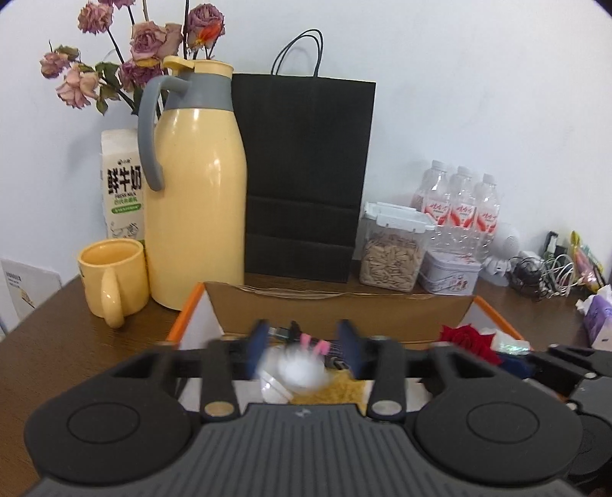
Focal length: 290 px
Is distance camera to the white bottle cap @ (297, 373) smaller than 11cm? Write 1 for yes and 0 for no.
0
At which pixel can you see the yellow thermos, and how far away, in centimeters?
(195, 184), 29.2cm
